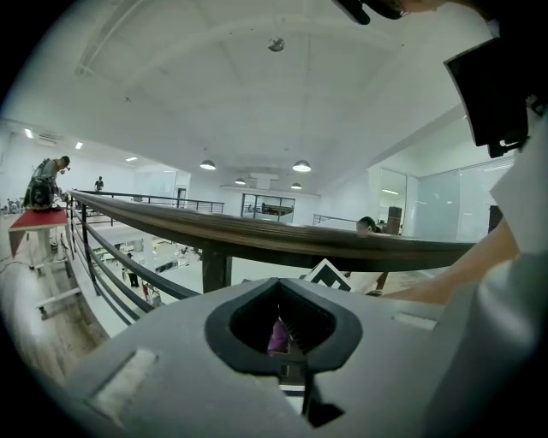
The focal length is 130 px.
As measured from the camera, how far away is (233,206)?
792.9 cm

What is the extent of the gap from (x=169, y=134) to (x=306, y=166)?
4.375 m

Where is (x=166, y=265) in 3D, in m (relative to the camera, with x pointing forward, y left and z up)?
(4.077, 4.291, -1.993)

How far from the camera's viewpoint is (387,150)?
1.453 m

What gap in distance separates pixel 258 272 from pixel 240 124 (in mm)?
4004

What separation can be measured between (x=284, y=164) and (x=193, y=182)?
429.8cm

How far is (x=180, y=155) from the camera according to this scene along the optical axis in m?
3.856

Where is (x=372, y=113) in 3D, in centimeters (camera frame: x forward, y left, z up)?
(166.6, -180.2, 189.9)

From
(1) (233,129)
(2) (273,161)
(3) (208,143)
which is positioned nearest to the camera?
(1) (233,129)

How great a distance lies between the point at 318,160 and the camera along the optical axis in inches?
196.66

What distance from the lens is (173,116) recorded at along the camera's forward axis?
107.27 inches

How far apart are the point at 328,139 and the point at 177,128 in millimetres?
4915

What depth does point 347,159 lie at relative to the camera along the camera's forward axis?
2.956m

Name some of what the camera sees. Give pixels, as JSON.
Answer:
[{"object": "handrail", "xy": [282, 239]}]

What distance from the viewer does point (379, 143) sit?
5.175ft

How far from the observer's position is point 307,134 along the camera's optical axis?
352.5 cm

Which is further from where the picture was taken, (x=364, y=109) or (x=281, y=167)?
(x=281, y=167)

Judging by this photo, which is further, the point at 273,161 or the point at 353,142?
the point at 273,161
